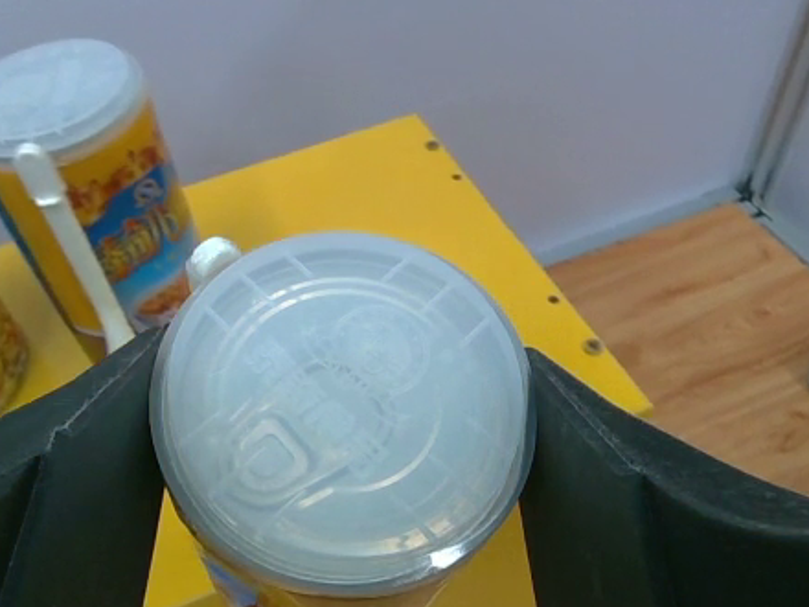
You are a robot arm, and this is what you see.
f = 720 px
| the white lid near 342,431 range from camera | 11.4 centimeters |
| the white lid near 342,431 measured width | 6.1 centimeters |
